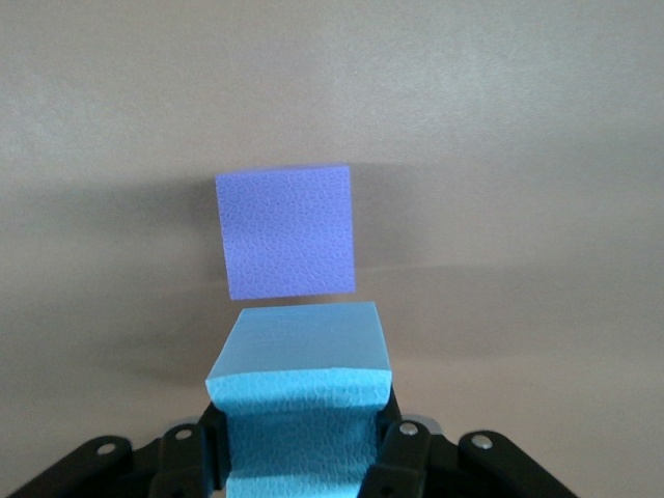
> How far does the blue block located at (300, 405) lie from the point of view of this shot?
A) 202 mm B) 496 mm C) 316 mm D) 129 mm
D)
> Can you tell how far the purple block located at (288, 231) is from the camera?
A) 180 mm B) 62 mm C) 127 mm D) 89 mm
A)
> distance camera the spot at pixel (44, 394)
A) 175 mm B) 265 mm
B)
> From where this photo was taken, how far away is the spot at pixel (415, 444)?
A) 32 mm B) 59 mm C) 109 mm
C)
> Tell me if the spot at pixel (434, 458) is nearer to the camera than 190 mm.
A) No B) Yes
B)
